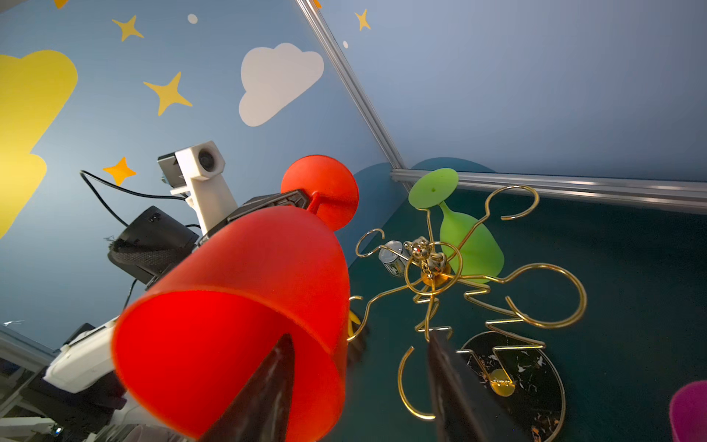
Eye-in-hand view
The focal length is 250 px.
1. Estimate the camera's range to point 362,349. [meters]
Approximately 0.601 meters.
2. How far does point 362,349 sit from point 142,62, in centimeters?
Approximately 82.7 centimeters.
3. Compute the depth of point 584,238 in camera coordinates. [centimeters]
Approximately 48.4 centimeters.
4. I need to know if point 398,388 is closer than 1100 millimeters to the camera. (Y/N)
Y.
